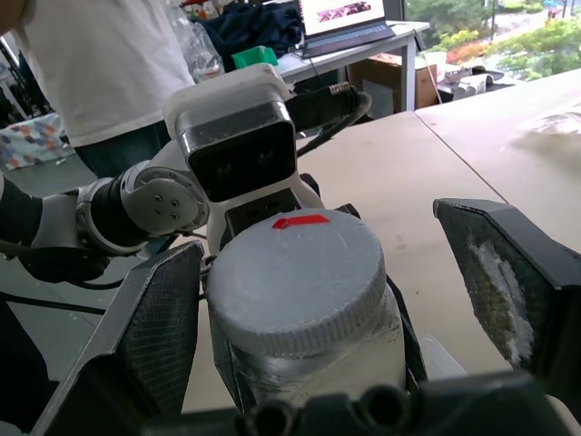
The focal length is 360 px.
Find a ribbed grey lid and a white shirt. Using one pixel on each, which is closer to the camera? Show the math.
Ribbed grey lid: at (296, 273), depth: about 8.6 cm
White shirt: at (108, 64), depth: about 94.5 cm
Depths: 8.6 < 94.5
Answer: ribbed grey lid
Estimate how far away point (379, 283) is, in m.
0.08
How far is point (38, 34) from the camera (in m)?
0.90
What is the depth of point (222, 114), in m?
0.13
